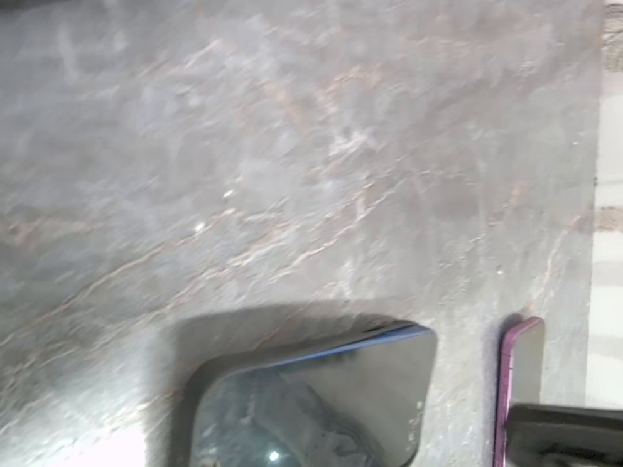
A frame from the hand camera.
**distance from camera to the surface at (45, 171) (centimetres)? Number only.**
9.9

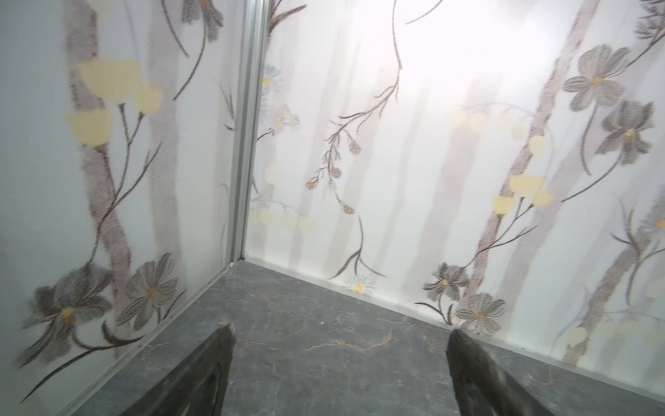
**distance from camera to the surface at (481, 92) (centimetres)? Number only.**
43.1

